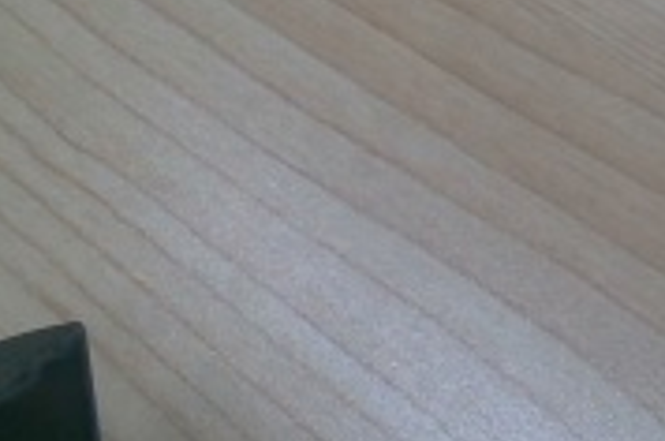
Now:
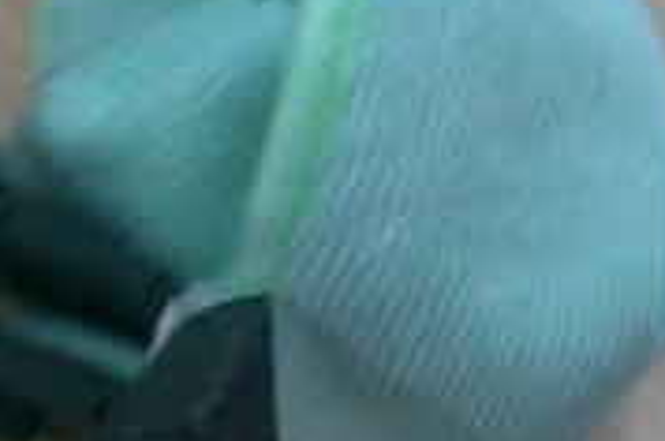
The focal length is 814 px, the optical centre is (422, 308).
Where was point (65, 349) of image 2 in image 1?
moved
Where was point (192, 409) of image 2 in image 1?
on the gripper
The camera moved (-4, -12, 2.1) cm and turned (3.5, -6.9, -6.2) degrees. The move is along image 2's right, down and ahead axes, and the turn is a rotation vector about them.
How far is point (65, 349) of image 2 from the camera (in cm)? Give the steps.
In image 1: it moved, so can't triangulate
Depth by eye ≈ 14.3 cm
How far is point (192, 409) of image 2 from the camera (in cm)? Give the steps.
In image 1: it moves with the camera, so can't triangulate
Depth by eye ≈ 7.1 cm
